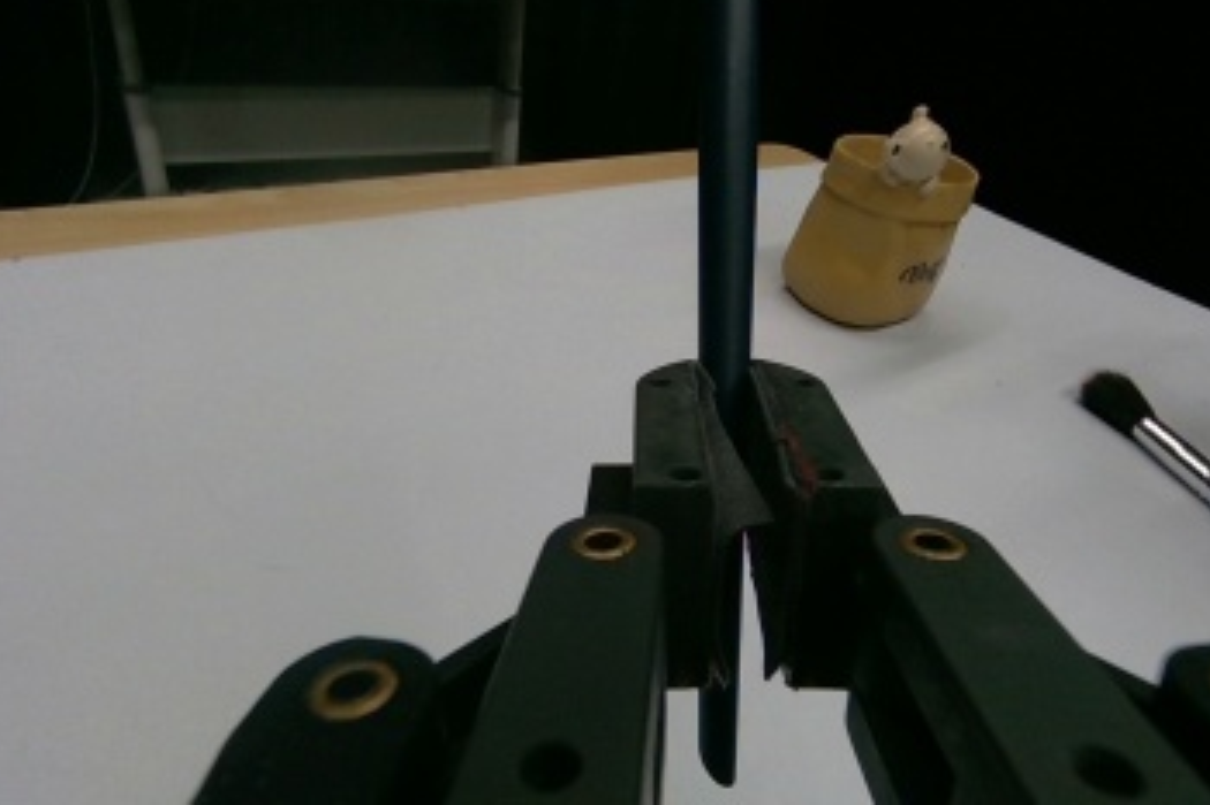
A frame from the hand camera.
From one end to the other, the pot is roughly 10.2 centimetres.
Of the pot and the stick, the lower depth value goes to the stick.
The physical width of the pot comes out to 6.9 centimetres.
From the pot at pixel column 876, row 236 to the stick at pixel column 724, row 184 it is 29.0 centimetres.
